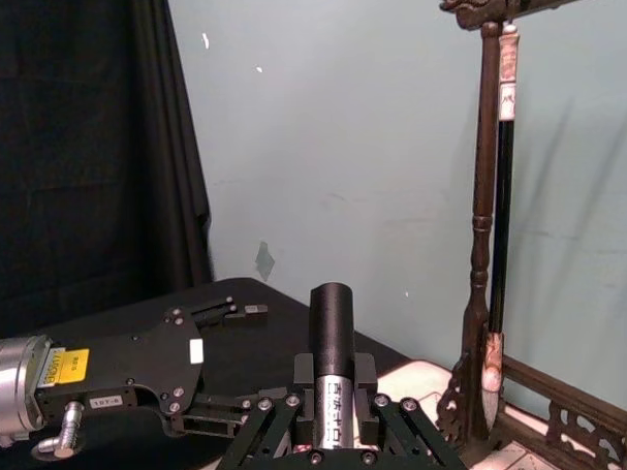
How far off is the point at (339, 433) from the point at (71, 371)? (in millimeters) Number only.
193
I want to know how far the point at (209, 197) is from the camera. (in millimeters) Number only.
890
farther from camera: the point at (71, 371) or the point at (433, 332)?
point at (433, 332)
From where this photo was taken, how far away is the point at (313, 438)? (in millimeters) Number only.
144
